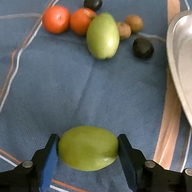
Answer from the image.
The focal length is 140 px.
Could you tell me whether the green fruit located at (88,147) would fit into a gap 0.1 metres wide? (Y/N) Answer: Y
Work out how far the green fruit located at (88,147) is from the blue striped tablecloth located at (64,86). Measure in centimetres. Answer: 8.3 centimetres
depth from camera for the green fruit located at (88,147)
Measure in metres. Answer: 0.099 metres
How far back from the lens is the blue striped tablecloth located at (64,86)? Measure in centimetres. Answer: 15.9 centimetres
